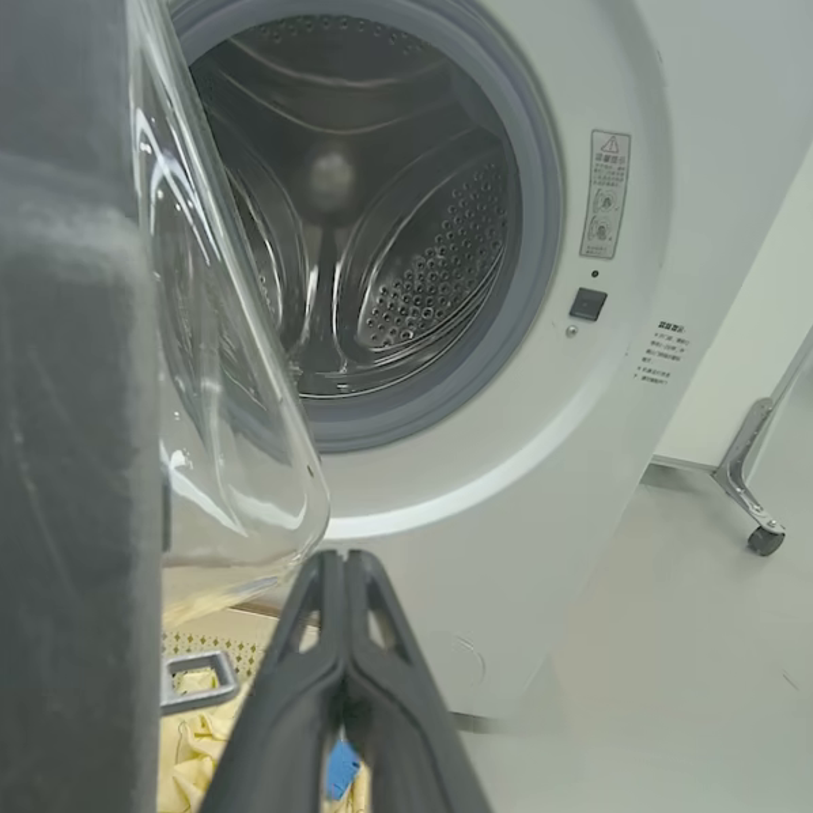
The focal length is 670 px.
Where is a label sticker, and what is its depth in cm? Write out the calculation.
Pixel: (611, 144)
Opposite edges: (600, 257), (612, 132)
Apparent size = sqrt((612 - 600)^2 + (257 - 132)^2) = 126 px
Real size ≈ 7.9 cm
Depth = focal length * real size / apparent size = 670 * 7.9 / 126 = 42.0 cm
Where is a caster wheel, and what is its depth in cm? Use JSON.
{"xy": [762, 541], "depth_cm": 119.7}
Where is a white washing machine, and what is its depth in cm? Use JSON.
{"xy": [514, 161], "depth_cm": 43.9}
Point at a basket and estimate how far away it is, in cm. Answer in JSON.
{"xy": [237, 630], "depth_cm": 62.3}
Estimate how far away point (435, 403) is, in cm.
53.2
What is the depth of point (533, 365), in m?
0.52
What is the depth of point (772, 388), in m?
1.23
